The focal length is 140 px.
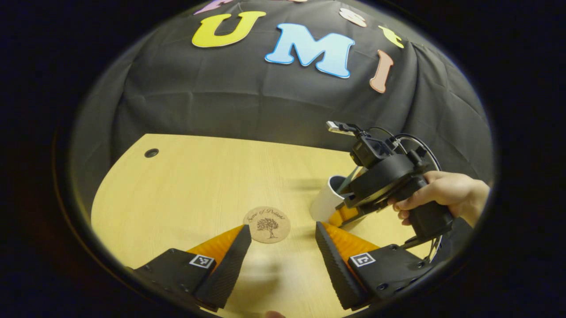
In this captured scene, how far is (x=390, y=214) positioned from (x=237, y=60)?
93.6 cm

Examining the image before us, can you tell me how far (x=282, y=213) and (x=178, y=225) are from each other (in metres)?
0.24

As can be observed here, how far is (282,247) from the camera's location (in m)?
0.23

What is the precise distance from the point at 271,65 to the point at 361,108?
0.53m

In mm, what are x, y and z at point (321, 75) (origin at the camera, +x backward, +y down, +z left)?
(-538, -479, -184)

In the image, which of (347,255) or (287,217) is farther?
(287,217)

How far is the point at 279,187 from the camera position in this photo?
0.39 meters

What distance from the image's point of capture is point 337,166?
576 mm

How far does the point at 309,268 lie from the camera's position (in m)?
0.20

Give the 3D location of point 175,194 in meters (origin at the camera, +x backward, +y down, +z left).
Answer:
(-0.261, 0.084, 0.257)

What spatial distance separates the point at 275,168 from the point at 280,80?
17.68 inches

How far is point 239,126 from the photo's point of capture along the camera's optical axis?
2.106 feet

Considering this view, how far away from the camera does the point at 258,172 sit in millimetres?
419

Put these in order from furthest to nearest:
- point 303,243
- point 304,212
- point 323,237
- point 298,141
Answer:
point 298,141 → point 304,212 → point 303,243 → point 323,237

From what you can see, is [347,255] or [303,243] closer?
[347,255]

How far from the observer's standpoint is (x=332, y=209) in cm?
26.8

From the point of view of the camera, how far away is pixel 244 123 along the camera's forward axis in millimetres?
637

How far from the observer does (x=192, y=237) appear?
194mm

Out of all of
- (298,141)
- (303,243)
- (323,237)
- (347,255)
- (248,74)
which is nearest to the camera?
(347,255)

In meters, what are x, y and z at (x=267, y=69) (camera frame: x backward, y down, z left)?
(-0.489, -0.469, 0.068)

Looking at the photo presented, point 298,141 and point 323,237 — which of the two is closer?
point 323,237

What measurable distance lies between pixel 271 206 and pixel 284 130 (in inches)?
19.15

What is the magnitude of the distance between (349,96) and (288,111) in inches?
13.39
